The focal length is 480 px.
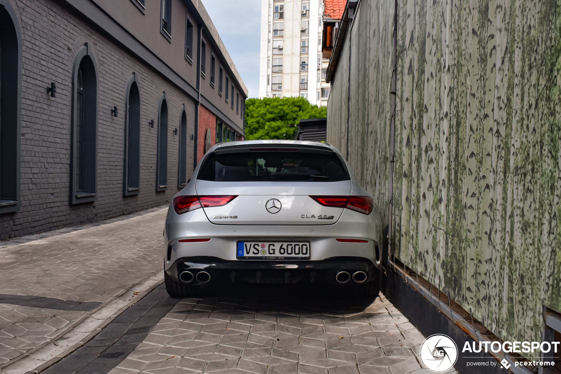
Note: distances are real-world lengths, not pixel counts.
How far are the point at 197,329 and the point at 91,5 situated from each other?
29.3 ft

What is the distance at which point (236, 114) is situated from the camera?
3731 centimetres

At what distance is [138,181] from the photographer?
1411 cm

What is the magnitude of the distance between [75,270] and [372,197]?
373 centimetres

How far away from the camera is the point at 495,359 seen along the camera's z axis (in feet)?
8.07

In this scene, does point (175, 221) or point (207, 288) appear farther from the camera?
point (207, 288)

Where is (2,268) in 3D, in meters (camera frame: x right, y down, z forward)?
(-3.28, 0.96, 5.69)

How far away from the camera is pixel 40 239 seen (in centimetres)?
789

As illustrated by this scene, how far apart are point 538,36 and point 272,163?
8.77ft

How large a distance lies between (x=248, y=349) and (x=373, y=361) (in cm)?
86

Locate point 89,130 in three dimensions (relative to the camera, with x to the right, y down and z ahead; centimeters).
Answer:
(-431, -127, 1088)

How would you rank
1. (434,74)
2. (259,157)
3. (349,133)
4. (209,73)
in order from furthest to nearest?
(209,73) → (349,133) → (259,157) → (434,74)

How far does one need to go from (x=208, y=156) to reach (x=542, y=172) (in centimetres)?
302

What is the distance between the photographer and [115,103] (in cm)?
1212

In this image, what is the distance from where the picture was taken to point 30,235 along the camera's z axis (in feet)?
27.0

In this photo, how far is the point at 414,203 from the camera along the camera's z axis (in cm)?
390

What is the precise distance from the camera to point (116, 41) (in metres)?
11.9

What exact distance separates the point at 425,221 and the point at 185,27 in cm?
1760

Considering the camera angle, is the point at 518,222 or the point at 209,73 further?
the point at 209,73

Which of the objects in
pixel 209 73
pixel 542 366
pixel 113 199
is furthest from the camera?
pixel 209 73

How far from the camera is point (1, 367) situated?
9.82 ft

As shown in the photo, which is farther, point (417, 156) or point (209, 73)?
point (209, 73)

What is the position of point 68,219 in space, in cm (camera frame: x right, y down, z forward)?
(-427, 66, 970)
